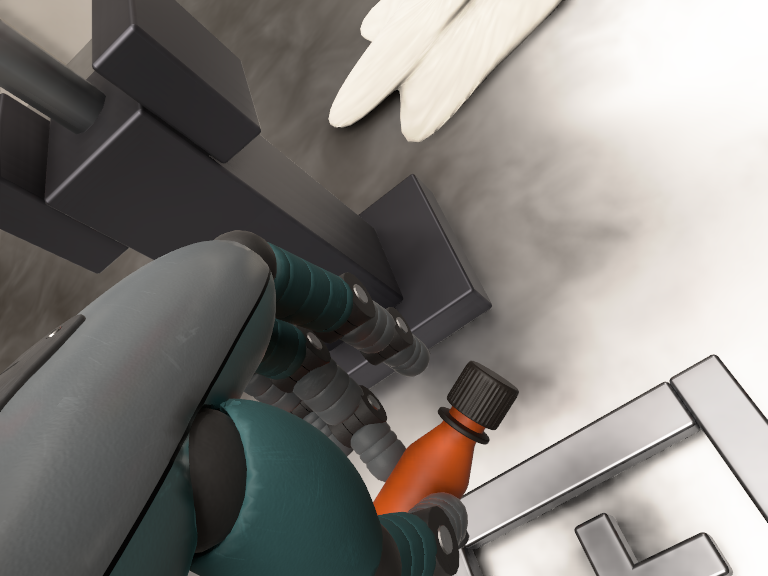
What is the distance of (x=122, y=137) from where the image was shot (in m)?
0.225

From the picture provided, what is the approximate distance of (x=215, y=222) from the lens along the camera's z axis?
10.48 inches

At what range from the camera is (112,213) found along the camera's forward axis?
24.7 cm

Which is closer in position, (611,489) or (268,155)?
(611,489)

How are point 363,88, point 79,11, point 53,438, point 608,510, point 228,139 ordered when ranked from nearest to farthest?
point 53,438 → point 228,139 → point 608,510 → point 363,88 → point 79,11

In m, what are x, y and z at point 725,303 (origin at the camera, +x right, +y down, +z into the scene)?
(0.151, 0.007, 0.275)

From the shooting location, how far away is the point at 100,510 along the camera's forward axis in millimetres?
75

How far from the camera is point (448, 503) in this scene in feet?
0.571

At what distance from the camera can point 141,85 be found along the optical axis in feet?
0.705

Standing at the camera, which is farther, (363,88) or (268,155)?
(363,88)

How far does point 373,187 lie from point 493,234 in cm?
11.1

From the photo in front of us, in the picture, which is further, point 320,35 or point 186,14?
point 320,35

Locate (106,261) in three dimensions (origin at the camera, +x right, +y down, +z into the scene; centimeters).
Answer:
(-11.9, -1.1, 26.7)

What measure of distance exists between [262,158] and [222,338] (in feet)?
0.648

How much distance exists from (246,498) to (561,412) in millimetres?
230

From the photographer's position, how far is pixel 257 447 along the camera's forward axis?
97 mm

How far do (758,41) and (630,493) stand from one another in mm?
235

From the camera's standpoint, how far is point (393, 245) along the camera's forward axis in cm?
36.9

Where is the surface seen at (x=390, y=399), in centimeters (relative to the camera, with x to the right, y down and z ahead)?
(0.4, 6.4, 35.6)

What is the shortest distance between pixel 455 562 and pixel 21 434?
0.366ft

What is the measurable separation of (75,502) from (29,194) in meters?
0.196

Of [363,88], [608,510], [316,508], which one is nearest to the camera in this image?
[316,508]

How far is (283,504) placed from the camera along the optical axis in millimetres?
97
